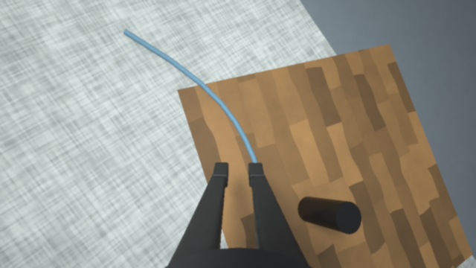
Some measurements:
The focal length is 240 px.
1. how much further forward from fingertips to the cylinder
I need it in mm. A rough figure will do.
14 mm
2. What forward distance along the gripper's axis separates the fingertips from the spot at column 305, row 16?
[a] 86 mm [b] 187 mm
[b]
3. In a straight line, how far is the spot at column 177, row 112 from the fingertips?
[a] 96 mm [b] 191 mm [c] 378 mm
[a]
